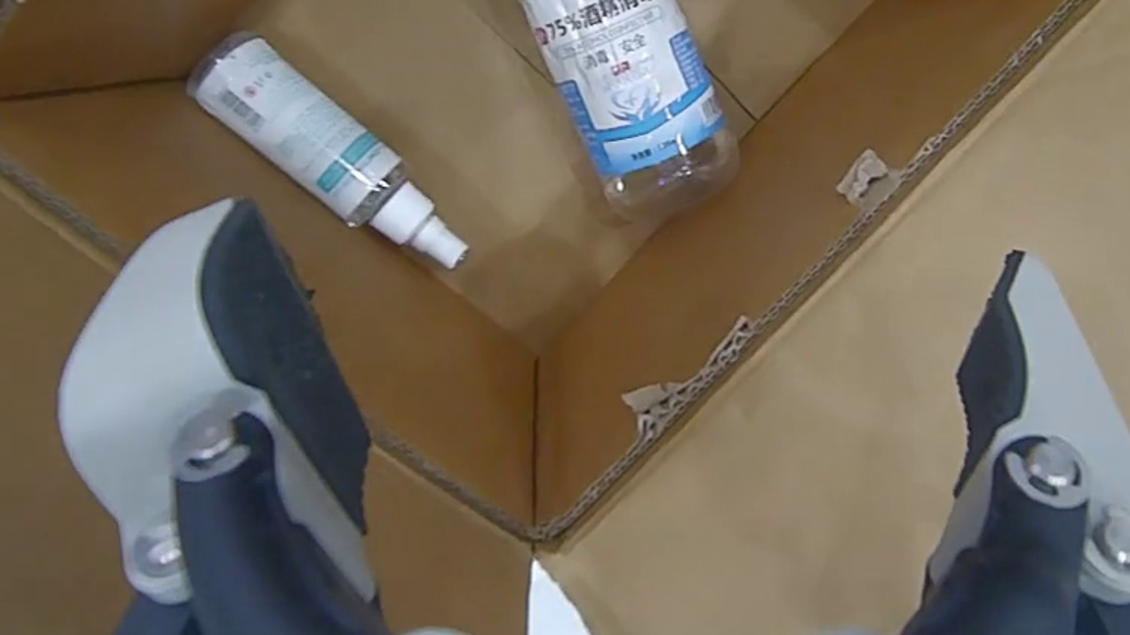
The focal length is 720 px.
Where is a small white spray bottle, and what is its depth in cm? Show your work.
Location: (312, 143)
Opposite edges: (210, 54), (456, 266)
Size in the image = √((456 - 210)² + (266 - 54)²) = 325 px
Physical size ≈ 14.2 cm
Depth = focal length · physical size / size in the image = 720 · 14.2 / 325 = 31.5 cm
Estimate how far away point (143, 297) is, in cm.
9.1
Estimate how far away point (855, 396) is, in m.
0.232
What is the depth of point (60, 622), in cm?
12.9
